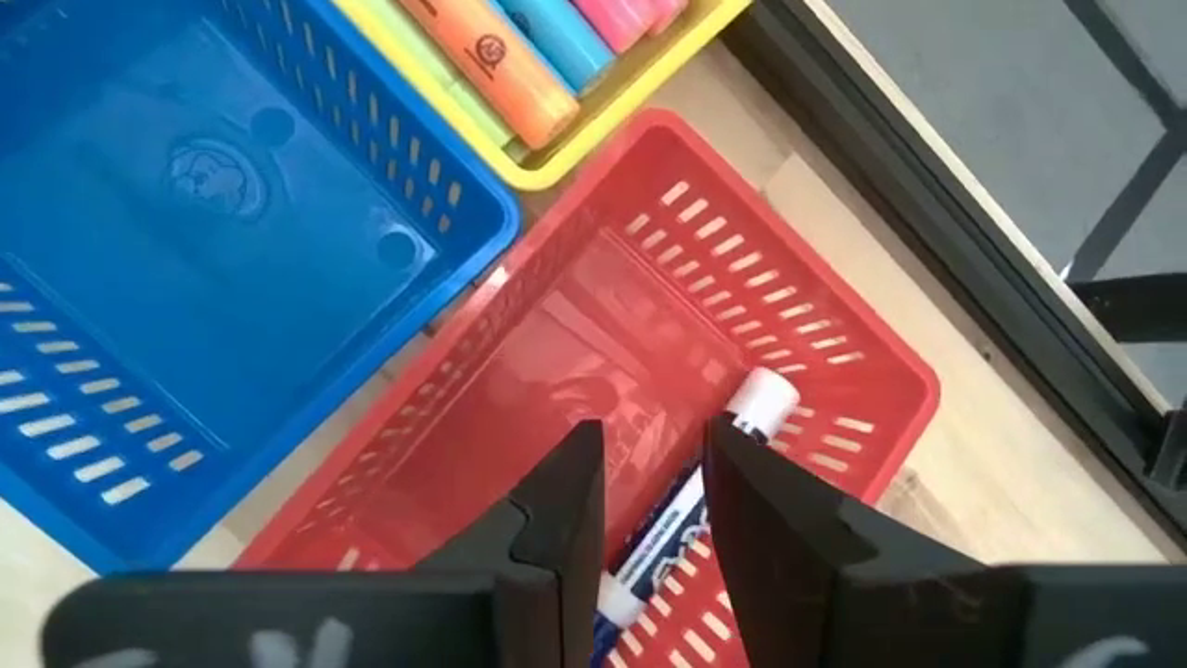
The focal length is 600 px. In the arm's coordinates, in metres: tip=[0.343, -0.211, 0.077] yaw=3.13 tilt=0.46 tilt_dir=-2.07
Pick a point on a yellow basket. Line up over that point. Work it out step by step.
Yellow basket: pixel (653, 62)
Where the gripper would land: (567, 405)
Offset right in the image ≈ 0.012 m
Offset up in the image ≈ 0.090 m
Image right, in the arm's axes = (cos(yaw), sin(yaw)) = (cos(3.13), sin(3.13)) = (-1.000, 0.012)
Image up, in the arm's axes = (-sin(yaw), cos(yaw)) = (-0.012, -1.000)
Move = offset right × image right + offset up × image up = 0.012 × (-1.000, 0.012) + 0.090 × (-0.012, -1.000) = (-0.013, -0.090) m
Goal = tip + move = (0.343, -0.211) + (-0.013, -0.090) = (0.330, -0.301) m
Length of the move = √((-0.013)² + (-0.090)²) = 0.091 m
Lined up before the move (within 0.02 m)? 0.091 ≥ 0.02, so no
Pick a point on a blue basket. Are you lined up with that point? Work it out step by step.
Blue basket: pixel (256, 214)
Where the gripper would land: (567, 405)
Offset right in the image ≈ -0.093 m
Offset up in the image ≈ 0.057 m
Image right, in the arm's axes = (cos(yaw), sin(yaw)) = (cos(3.13), sin(3.13)) = (-1.000, 0.012)
Image up, in the arm's axes = (-sin(yaw), cos(yaw)) = (-0.012, -1.000)
Move = offset right × image right + offset up × image up = -0.093 × (-1.000, 0.012) + 0.057 × (-0.012, -1.000) = (0.092, -0.058) m
Goal = tip + move = (0.343, -0.211) + (0.092, -0.058) = (0.435, -0.269) m
Length of the move = √(0.092² + (-0.058)²) = 0.109 m
Lined up (within 0.02 m)? 0.109 ≥ 0.02, so no
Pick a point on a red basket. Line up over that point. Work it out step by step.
Red basket: pixel (661, 290)
Where the gripper would land: (567, 405)
Offset right in the image ≈ 0.032 m
Offset up in the image ≈ 0.038 m
Image right, in the arm's axes = (cos(yaw), sin(yaw)) = (cos(3.13), sin(3.13)) = (-1.000, 0.012)
Image up, in the arm's axes = (-sin(yaw), cos(yaw)) = (-0.012, -1.000)
Move = offset right × image right + offset up × image up = 0.032 × (-1.000, 0.012) + 0.038 × (-0.012, -1.000) = (-0.032, -0.038) m
Goal = tip + move = (0.343, -0.211) + (-0.032, -0.038) = (0.311, -0.249) m
Length of the move = √((-0.032)² + (-0.038)²) = 0.050 m
Lined up before the move (within 0.02 m)? 0.050 ≥ 0.02, so no
